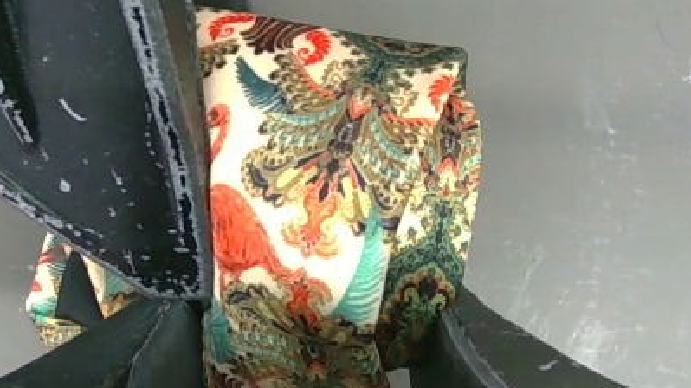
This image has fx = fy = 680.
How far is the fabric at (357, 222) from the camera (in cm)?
11.1
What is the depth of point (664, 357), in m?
0.145
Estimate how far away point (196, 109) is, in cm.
9.6
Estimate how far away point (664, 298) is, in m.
0.147
